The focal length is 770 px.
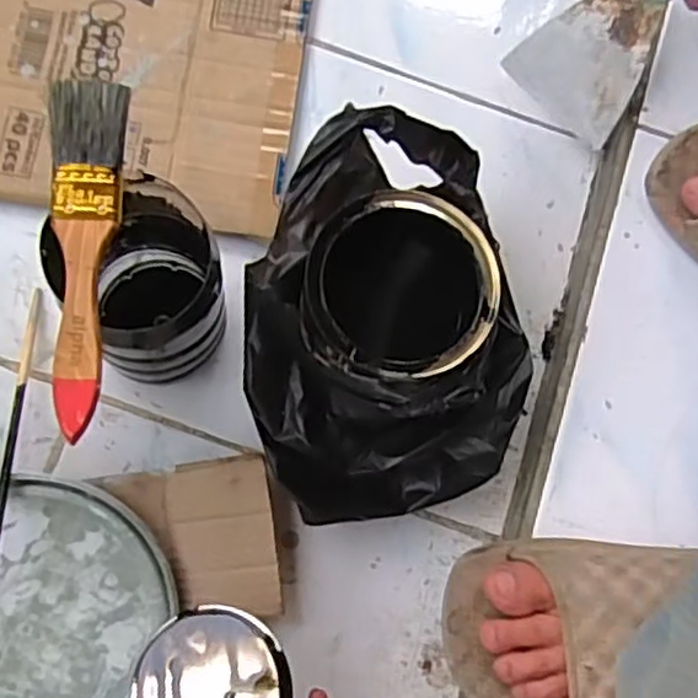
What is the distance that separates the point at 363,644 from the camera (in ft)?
1.59

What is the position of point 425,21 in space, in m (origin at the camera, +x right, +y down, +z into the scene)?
(0.058, -0.250, 0.590)

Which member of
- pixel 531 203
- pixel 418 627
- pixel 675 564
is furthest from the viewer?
pixel 531 203

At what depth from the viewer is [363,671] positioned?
480 millimetres

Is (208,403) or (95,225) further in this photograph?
(208,403)

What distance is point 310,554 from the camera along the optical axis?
493 millimetres

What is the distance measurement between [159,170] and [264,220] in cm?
8.0

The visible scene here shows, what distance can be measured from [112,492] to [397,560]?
7.38 inches

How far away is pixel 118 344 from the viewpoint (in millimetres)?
504

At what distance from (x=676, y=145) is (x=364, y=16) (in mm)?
243

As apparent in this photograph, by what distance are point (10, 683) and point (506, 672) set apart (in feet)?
0.96

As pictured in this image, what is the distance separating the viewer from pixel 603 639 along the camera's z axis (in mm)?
428

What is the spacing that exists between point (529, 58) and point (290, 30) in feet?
0.57

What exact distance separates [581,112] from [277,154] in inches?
8.72

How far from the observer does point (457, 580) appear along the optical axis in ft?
1.51

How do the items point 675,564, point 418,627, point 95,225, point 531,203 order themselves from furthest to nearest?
point 531,203 > point 418,627 > point 675,564 > point 95,225

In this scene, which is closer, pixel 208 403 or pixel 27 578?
pixel 27 578

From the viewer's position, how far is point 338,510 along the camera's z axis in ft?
1.52

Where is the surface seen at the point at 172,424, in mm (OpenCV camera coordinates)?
(-117, 50, 500)

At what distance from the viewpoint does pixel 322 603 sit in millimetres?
486

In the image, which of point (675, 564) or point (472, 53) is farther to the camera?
point (472, 53)

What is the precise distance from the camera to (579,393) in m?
0.51

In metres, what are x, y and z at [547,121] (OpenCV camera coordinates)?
(0.146, -0.169, 0.579)
